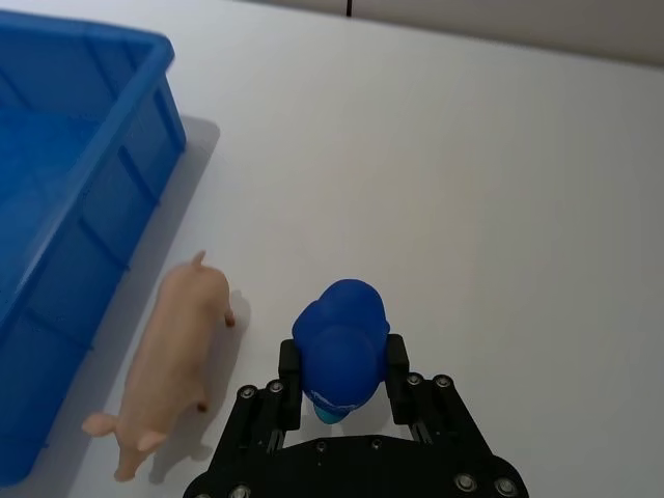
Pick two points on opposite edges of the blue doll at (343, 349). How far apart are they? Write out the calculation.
Real size ≈ 3.4 cm
Endpoints: (301, 358), (386, 341)
Size in pixels = √((386 − 301)² + (358 − 341)²) = 87 px
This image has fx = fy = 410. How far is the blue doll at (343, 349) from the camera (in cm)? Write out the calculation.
Depth = focal length × real size / size in pixels = 410 × 3.4 / 87 = 16.0 cm
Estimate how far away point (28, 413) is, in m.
0.175
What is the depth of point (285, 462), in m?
0.107
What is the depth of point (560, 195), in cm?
27.5
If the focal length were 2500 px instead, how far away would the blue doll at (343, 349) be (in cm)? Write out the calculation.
Depth = focal length × real size / size in pixels = 2500 × 3.4 / 87 = 97.7 cm
